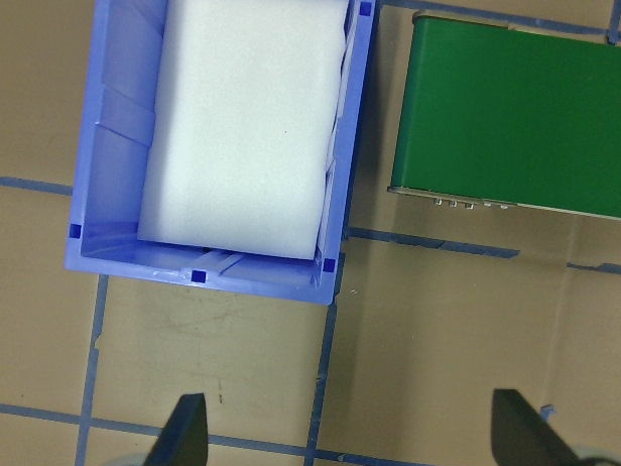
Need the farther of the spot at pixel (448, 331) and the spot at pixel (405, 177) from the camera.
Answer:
the spot at pixel (448, 331)
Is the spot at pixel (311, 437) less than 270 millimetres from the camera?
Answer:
no
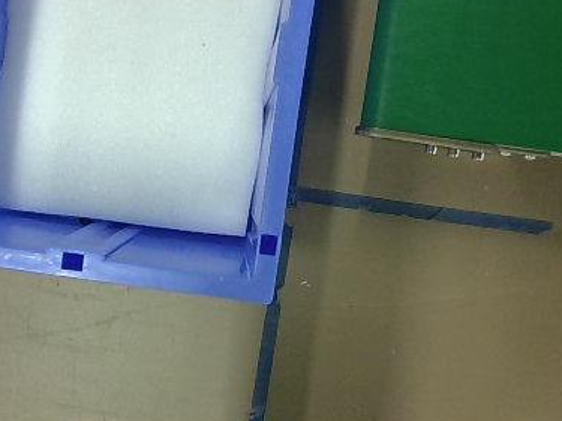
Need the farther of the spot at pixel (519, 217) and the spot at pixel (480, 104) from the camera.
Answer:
the spot at pixel (519, 217)
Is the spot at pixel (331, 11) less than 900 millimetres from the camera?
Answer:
yes
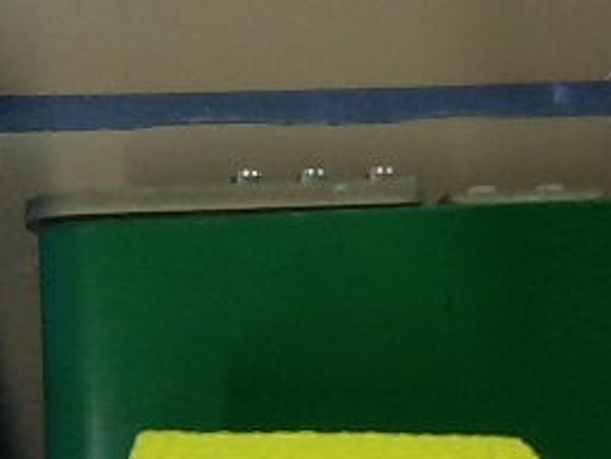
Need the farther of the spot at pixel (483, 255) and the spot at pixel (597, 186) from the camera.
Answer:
the spot at pixel (597, 186)
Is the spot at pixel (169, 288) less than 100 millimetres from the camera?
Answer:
no
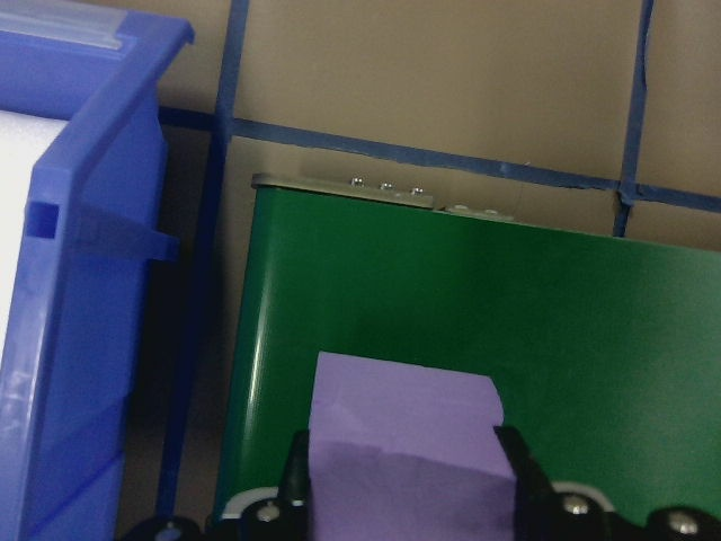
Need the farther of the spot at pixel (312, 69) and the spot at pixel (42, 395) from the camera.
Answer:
the spot at pixel (312, 69)
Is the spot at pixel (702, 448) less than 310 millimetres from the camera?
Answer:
yes
